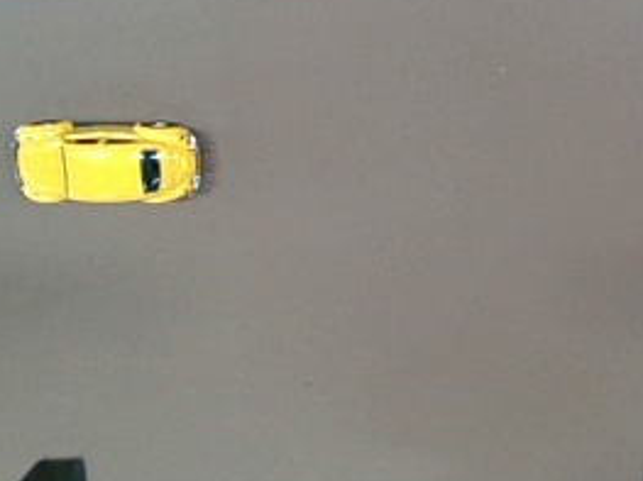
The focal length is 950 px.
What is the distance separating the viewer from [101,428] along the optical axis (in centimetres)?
64.5

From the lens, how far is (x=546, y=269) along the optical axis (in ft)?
1.859

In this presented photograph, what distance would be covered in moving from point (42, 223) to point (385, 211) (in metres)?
0.211

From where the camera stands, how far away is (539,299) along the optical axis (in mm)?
573

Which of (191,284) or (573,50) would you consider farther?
(191,284)

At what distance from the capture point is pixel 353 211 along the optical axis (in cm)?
57.4

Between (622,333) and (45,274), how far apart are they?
35.9 cm

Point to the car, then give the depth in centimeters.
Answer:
[108, 162], 55.2 centimeters

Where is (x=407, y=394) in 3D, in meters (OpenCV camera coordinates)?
(0.055, 0.096, 0.606)

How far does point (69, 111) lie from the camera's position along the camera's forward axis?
0.580m

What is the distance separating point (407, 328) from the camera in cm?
59.2

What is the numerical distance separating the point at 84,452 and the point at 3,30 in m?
0.275

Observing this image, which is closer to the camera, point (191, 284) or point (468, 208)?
point (468, 208)

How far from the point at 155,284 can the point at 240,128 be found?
0.115 meters

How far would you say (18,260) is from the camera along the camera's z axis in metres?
0.616

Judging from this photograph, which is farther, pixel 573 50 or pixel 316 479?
pixel 316 479

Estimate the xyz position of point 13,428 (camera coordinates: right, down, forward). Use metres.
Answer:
(-0.197, 0.120, 0.654)

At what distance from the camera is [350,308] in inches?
23.38
